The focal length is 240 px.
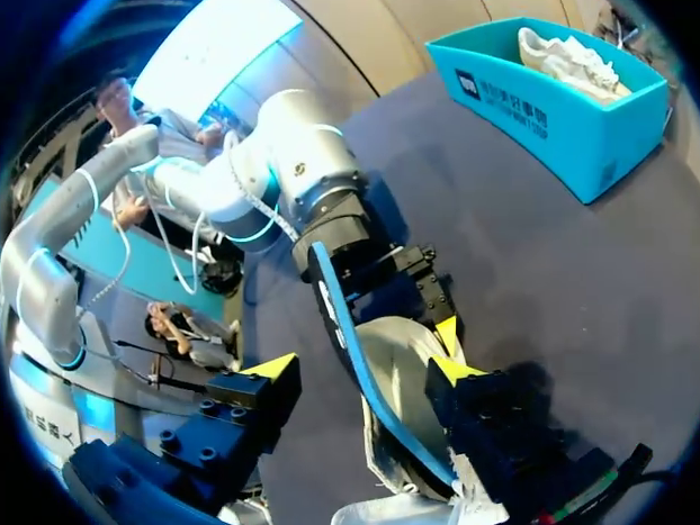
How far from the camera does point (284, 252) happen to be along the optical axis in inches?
19.50

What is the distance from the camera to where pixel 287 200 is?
9.63 inches

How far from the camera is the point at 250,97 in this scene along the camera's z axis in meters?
1.409

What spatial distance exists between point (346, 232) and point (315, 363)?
233mm

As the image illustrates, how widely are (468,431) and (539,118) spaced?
317mm

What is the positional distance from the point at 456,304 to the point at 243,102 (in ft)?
6.739

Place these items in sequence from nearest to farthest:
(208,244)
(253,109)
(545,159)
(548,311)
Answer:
(548,311), (545,159), (253,109), (208,244)

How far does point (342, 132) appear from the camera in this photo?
58.8 cm

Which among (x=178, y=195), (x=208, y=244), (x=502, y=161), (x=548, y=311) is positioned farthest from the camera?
(x=208, y=244)

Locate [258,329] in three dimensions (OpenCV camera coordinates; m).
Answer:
(-0.188, 0.135, 0.445)

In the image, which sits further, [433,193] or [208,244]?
[208,244]

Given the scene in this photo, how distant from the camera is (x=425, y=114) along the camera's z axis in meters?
0.413

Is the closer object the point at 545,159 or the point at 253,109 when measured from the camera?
the point at 545,159

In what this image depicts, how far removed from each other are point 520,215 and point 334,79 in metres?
1.658

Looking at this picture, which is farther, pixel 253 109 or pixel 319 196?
pixel 253 109

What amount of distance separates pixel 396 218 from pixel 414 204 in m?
0.035

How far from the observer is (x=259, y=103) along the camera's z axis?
147.7 centimetres

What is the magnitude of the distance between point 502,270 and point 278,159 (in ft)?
0.932

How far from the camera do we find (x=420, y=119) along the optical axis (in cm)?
41.6

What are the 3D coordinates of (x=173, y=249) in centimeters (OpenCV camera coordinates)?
(-197.5, -16.8, 211.9)

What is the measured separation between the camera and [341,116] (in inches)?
63.38

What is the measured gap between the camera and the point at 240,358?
1755 millimetres

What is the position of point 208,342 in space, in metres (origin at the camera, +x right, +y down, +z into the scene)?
(-1.222, 0.667, 1.693)
